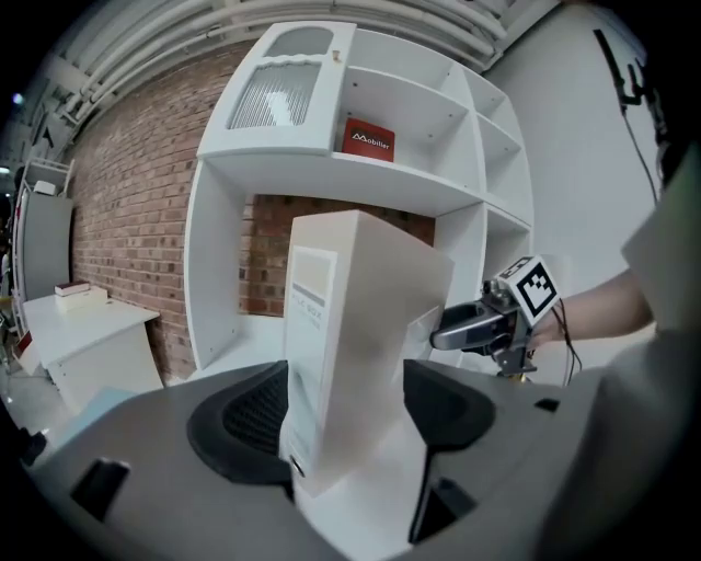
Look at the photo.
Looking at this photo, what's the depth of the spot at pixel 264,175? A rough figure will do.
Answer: It's 37 centimetres away.
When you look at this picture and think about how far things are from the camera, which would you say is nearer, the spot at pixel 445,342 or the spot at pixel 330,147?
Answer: Looks like the spot at pixel 445,342.
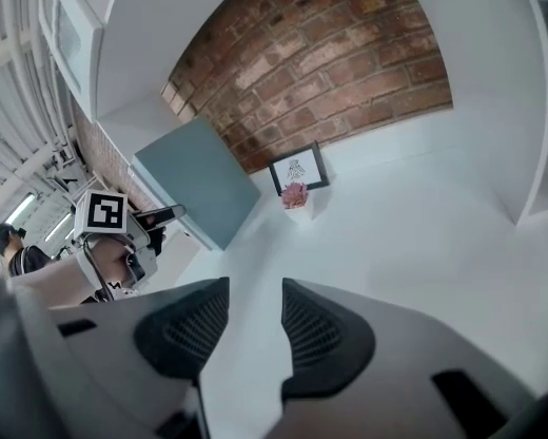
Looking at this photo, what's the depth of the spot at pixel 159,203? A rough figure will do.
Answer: It's 34 centimetres away.
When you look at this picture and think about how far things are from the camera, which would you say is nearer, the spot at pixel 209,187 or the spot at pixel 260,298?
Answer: Looks like the spot at pixel 260,298.
